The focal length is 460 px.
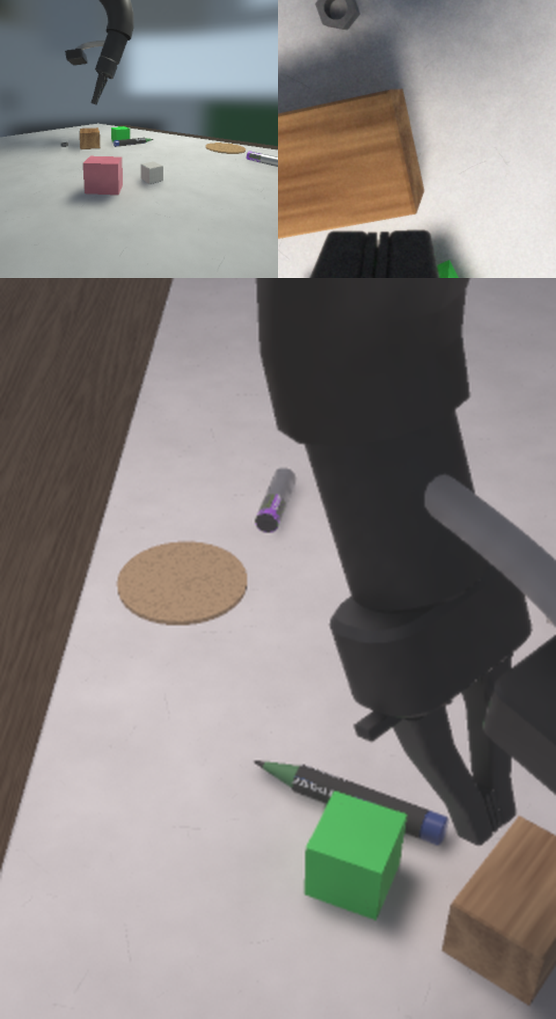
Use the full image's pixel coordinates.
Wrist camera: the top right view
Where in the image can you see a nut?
(325, 5)

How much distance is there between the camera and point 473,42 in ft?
0.673

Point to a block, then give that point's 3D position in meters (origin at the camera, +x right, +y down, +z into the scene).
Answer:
[325,166], at (-0.035, 0.010, 0.175)

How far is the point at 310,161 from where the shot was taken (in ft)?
0.575

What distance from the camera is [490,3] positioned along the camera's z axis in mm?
203

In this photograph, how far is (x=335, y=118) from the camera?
0.172m

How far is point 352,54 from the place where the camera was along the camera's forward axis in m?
0.211

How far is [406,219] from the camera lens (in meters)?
0.217

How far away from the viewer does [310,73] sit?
214 millimetres

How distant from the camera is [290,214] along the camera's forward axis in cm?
17.8

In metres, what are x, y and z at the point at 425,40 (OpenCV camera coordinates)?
(0.004, -0.044, 0.207)
